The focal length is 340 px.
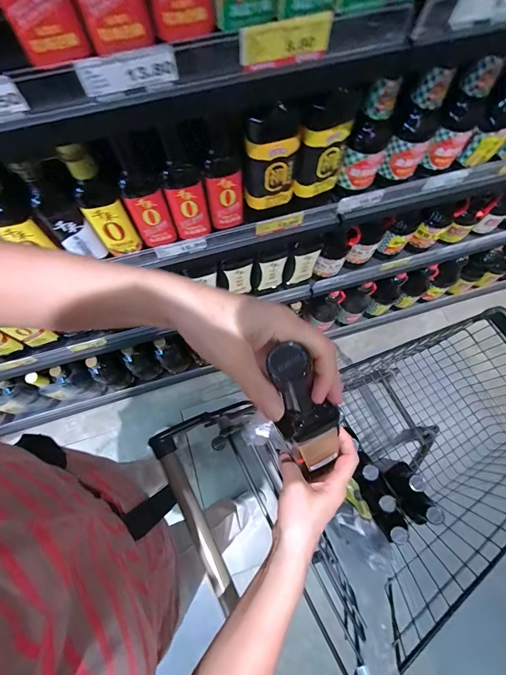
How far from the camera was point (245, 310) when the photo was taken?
24.7 cm

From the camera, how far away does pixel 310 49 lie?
1.164 feet

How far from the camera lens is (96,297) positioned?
26.4cm

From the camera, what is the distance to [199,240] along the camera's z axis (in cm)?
60.6

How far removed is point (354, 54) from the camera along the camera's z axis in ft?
1.21

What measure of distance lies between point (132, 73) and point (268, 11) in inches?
5.73

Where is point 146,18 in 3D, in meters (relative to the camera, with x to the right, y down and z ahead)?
(-0.100, -0.297, 0.314)

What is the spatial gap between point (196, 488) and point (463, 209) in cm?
114.9

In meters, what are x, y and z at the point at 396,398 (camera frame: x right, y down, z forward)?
(0.390, 0.165, 0.915)

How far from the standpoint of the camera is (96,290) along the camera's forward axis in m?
0.26

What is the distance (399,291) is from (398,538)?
759 millimetres

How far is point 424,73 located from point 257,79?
0.29m

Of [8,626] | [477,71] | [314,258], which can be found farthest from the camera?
[314,258]

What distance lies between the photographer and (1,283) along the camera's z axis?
0.27 meters

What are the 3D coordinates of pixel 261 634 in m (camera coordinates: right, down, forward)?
(0.008, 0.281, 0.318)

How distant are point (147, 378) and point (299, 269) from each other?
637mm

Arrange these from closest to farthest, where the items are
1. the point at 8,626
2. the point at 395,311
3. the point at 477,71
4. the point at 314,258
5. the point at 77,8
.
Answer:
the point at 8,626, the point at 77,8, the point at 477,71, the point at 314,258, the point at 395,311

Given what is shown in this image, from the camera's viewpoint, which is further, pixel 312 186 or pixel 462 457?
pixel 462 457

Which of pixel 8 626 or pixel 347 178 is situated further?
pixel 347 178

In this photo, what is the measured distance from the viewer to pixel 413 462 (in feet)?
2.87

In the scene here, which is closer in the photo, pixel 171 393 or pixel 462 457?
pixel 462 457

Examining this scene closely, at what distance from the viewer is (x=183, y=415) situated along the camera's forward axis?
1.28 metres

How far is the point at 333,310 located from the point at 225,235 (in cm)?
60.7
